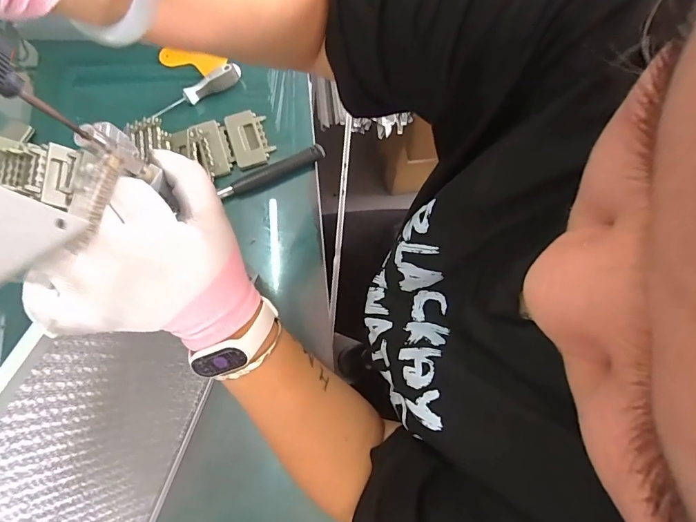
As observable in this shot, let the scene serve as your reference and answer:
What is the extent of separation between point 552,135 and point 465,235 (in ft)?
0.275

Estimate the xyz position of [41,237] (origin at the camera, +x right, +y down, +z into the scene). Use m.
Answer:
(-0.125, -0.010, 0.162)

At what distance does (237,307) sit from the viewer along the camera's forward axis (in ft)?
0.924

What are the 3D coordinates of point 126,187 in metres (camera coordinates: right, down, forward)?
(-0.127, -0.042, 0.228)

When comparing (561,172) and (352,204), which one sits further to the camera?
(352,204)

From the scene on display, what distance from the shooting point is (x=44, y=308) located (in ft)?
0.692

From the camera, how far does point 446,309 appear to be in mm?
326

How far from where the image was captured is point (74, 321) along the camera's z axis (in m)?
0.219

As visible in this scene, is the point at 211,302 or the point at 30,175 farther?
the point at 30,175

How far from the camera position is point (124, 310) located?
236 millimetres

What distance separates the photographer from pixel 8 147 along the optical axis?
1.704ft

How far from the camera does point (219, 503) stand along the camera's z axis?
891 mm

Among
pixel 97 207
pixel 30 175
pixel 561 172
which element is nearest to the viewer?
pixel 97 207

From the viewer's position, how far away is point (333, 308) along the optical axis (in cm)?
63.6

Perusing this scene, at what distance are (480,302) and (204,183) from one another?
0.210 m

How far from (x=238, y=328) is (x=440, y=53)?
0.231 m

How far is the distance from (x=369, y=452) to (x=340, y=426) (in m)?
0.038

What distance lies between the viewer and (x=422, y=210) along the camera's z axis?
316 millimetres

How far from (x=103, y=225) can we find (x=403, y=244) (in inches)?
8.36

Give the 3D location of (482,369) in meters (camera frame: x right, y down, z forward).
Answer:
(0.093, 0.075, 0.274)

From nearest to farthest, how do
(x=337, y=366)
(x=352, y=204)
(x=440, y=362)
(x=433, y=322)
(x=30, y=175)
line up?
(x=440, y=362), (x=433, y=322), (x=30, y=175), (x=337, y=366), (x=352, y=204)

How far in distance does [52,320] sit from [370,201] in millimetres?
1144

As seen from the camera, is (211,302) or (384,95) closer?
(211,302)
